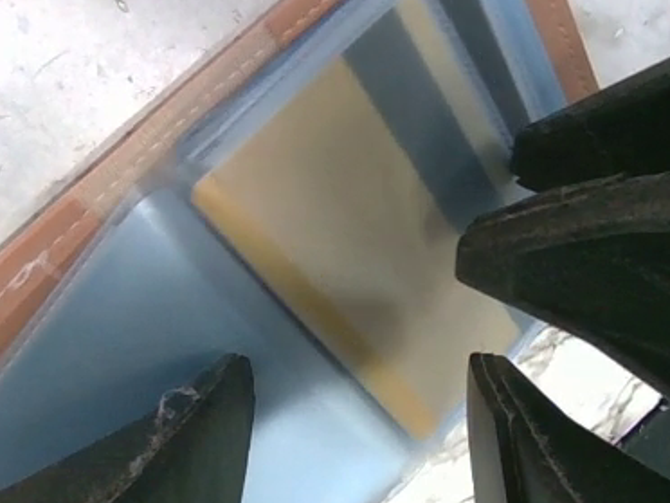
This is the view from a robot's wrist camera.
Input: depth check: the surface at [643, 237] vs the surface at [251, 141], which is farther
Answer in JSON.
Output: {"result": "surface at [251, 141]"}
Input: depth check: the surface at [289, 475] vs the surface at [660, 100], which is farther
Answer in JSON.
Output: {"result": "surface at [289, 475]"}
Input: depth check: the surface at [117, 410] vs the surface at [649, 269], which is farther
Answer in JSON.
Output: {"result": "surface at [117, 410]"}
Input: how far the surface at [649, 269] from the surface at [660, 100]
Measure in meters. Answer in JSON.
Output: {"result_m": 0.03}
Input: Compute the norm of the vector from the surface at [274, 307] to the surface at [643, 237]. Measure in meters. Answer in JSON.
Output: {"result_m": 0.07}
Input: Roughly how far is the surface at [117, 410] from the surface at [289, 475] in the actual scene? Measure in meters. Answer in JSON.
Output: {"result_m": 0.04}
